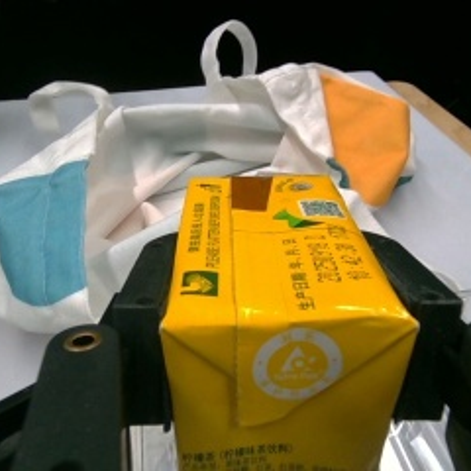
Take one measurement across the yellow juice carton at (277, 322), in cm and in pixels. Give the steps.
Physical size ≈ 3.6 cm
Edge pixels: (163, 322), (415, 322)
Size in the image = 415 - 163 = 252 px
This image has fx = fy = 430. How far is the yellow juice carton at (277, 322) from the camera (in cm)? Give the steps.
Distance from the camera = focal length × physical size / size in the image = 430 × 3.6 / 252 = 6.1 cm
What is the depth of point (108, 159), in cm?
32.3
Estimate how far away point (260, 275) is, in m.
0.07
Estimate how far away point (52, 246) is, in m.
0.22
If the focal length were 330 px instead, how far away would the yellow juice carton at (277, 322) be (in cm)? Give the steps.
Distance from the camera = focal length × physical size / size in the image = 330 × 3.6 / 252 = 4.7 cm
